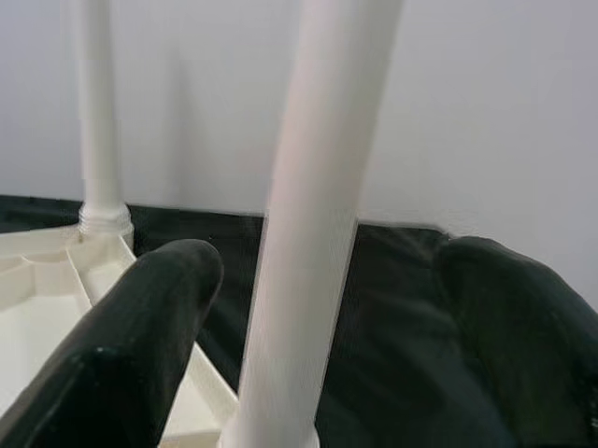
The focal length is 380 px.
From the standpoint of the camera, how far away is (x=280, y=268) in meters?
0.150

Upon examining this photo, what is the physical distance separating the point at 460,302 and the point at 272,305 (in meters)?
0.083

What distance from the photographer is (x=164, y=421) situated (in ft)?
0.232

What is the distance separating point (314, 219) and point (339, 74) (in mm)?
53

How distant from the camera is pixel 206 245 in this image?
0.098 m

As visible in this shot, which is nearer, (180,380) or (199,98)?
(180,380)

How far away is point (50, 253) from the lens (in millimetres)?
365

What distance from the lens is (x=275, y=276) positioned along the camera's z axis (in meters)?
0.152

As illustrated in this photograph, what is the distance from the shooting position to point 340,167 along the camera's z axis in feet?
0.452

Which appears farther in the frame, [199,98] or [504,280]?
[199,98]

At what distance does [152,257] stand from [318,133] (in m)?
0.081

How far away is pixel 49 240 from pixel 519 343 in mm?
444

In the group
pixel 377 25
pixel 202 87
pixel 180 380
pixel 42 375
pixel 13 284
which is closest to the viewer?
pixel 42 375

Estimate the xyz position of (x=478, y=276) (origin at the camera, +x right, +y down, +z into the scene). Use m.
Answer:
(0.040, 0.013, 0.083)

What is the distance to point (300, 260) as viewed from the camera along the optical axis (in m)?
0.147

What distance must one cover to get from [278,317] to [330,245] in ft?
0.124

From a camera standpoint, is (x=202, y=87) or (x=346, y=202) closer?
(x=346, y=202)

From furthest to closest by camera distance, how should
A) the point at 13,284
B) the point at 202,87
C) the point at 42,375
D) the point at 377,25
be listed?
the point at 202,87 → the point at 13,284 → the point at 377,25 → the point at 42,375

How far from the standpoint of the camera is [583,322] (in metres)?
0.061

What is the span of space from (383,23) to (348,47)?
0.045 feet

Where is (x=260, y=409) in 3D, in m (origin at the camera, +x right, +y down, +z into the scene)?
(-0.016, 0.084, 0.164)

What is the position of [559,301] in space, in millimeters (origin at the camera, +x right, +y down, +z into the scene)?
(46, 15, 65)

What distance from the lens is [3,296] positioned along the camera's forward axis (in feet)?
1.081
